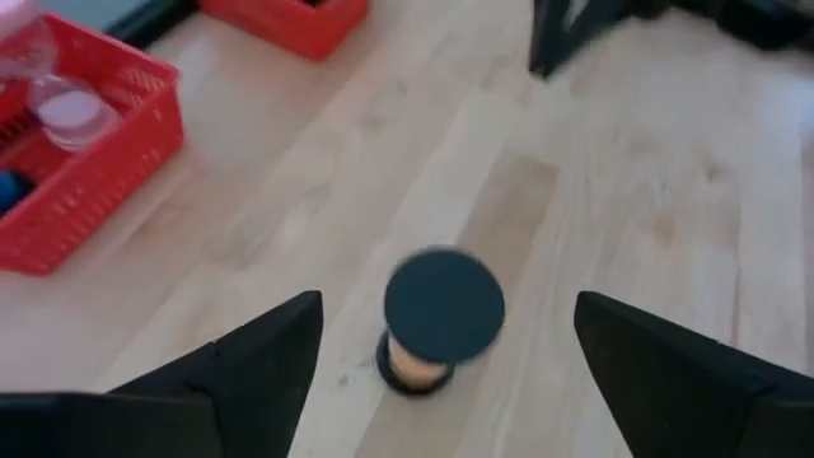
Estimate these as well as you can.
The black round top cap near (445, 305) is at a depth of 6.0 in.
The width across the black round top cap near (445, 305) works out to 1.7 in.
